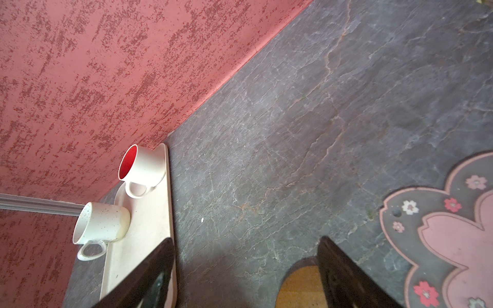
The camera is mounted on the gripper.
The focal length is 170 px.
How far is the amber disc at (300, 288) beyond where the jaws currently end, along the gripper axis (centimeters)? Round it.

Approx. 4 centimeters

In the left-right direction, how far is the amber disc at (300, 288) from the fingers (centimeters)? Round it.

6 centimeters right

